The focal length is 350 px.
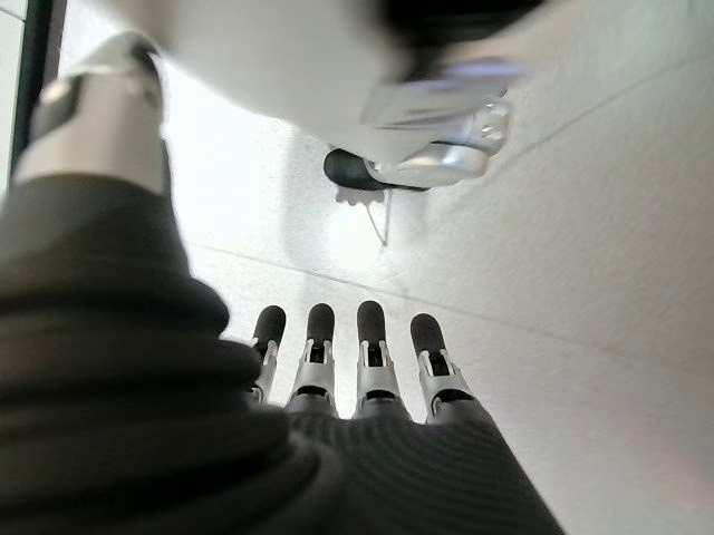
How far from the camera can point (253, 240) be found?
0.673m

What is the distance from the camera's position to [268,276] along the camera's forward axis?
680mm

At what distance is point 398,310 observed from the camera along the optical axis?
68.8cm

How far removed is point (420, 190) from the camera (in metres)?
0.653

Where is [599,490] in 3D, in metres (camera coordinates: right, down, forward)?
(0.534, 0.488, 0.723)

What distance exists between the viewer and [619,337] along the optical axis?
0.684 meters

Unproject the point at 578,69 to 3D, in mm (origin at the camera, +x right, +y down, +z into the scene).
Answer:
(428, -313, 629)

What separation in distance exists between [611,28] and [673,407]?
71.8cm

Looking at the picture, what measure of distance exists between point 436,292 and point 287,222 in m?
0.321

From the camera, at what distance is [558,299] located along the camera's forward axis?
26.69 inches

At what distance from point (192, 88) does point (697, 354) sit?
1.069m

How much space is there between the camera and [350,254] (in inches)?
26.59

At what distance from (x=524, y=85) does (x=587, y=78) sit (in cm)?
10.8

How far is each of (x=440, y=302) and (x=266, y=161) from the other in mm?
430

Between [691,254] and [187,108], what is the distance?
957 millimetres

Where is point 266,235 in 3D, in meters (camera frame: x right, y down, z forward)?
(-0.130, -0.024, 0.672)

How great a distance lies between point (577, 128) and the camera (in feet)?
2.100

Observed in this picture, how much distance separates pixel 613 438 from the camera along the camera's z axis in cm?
70.9
